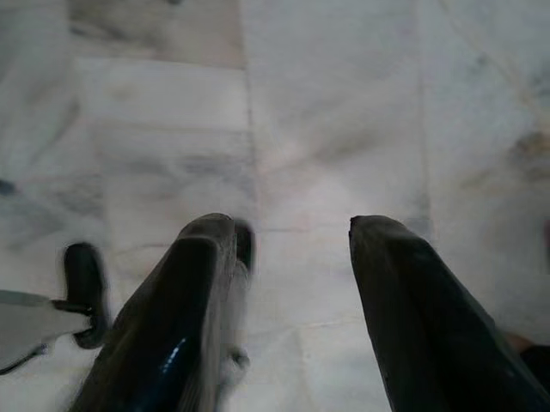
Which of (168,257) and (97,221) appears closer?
(168,257)

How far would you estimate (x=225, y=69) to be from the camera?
643 mm

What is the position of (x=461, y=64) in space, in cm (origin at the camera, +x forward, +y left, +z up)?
(65.3, -35.1, 25.7)

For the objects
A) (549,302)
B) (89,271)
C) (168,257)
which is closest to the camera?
(168,257)

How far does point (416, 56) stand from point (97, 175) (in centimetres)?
63.5

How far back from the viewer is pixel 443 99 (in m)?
0.654

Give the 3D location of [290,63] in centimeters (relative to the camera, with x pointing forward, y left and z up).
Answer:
(64.4, -3.0, 25.6)

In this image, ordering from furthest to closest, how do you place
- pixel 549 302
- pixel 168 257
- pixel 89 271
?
pixel 549 302, pixel 89 271, pixel 168 257

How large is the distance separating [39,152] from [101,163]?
117mm

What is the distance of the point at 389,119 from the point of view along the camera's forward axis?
654 millimetres

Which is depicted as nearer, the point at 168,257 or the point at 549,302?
the point at 168,257

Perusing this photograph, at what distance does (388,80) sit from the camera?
2.132 ft

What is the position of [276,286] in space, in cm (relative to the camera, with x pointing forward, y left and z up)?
(66.2, -0.3, -16.1)

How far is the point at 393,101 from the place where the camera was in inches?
25.66

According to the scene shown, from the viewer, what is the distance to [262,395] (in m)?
0.676

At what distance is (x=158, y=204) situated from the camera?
652mm

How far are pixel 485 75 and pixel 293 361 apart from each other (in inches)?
25.84

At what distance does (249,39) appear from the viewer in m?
0.642

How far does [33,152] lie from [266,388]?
62.9 cm

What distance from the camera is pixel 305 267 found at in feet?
2.168

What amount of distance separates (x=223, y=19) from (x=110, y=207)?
1.335 feet

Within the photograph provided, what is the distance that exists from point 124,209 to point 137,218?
2.9cm
